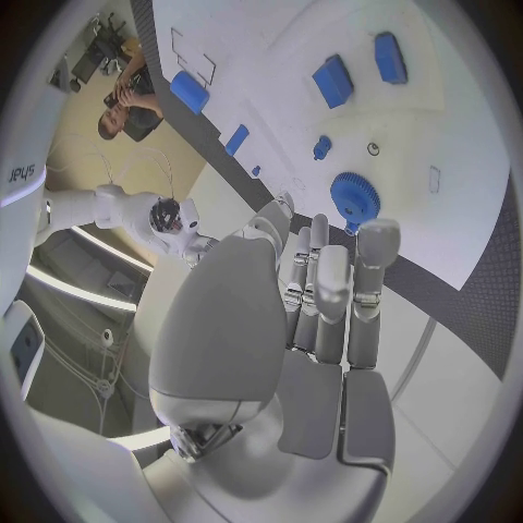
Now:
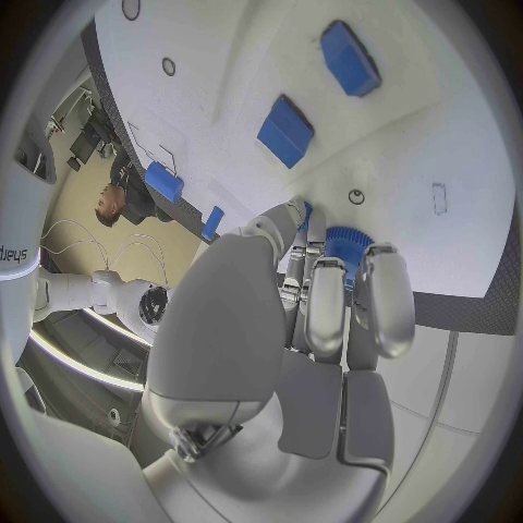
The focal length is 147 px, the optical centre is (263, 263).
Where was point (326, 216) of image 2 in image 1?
[345, 158]
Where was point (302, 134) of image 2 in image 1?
[345, 88]
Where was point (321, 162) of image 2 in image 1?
[352, 114]
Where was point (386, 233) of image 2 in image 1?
[389, 192]
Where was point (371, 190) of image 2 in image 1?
[384, 150]
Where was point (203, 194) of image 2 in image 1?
[232, 110]
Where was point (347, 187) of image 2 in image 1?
[367, 140]
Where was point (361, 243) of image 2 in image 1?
[367, 192]
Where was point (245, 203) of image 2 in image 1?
[274, 127]
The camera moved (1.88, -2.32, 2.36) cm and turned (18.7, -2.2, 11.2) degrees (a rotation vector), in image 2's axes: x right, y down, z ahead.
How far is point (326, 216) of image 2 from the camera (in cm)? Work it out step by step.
In image 1: (345, 158)
Lens distortion: too large to triangulate
Depth by eye ≈ 11.5 cm
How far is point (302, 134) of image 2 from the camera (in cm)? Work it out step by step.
In image 1: (345, 88)
Lens distortion: too large to triangulate
Depth by eye ≈ 5.5 cm
